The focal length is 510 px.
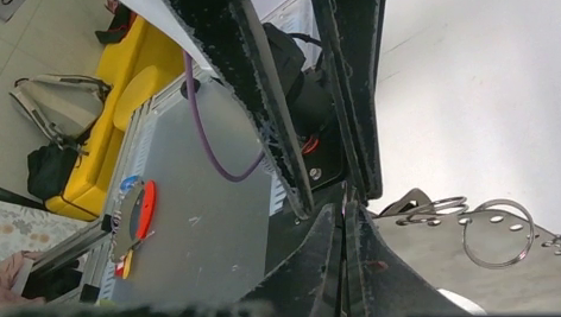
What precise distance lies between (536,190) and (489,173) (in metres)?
0.047

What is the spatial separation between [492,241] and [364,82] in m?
0.074

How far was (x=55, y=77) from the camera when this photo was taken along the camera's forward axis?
9.614ft

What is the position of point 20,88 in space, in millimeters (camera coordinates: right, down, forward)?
(-1356, -372, 2903)

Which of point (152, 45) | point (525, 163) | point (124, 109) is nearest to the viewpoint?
point (525, 163)

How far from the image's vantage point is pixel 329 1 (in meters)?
0.123

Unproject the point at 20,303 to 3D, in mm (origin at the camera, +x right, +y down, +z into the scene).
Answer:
(-465, 263, 1000)

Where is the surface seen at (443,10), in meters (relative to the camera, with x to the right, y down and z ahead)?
(0.184, -0.167, 0.555)

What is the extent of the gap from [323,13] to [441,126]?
37.8 centimetres

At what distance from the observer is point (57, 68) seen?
10.214 ft

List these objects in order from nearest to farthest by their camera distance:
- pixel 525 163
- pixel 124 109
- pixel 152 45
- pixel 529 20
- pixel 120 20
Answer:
pixel 525 163 < pixel 529 20 < pixel 124 109 < pixel 152 45 < pixel 120 20

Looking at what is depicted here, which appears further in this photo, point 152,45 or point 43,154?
point 152,45

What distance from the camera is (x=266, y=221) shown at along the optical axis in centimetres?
60.9

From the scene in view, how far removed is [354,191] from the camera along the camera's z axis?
15.2 cm

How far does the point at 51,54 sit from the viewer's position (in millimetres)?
3116

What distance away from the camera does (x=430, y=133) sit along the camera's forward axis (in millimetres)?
483

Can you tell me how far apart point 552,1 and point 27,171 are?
2.906m

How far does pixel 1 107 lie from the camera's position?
9.451 feet

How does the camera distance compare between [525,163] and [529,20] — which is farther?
[529,20]

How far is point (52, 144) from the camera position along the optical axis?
281.6 centimetres

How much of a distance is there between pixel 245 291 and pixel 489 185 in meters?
0.297

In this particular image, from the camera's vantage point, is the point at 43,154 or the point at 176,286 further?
the point at 43,154

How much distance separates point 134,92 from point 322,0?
2.741 metres
